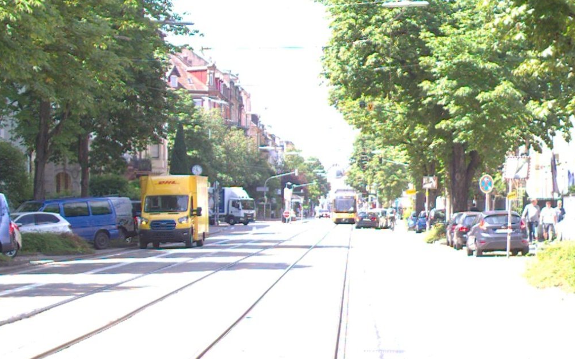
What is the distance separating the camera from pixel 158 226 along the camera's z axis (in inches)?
2933

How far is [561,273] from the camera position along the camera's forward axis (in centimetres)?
4087

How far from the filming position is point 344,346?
21.8 metres

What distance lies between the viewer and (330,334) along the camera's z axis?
24.0 meters

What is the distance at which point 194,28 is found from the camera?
77.6 m

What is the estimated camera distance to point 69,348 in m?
21.6

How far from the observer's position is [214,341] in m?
22.7

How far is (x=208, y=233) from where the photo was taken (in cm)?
7460
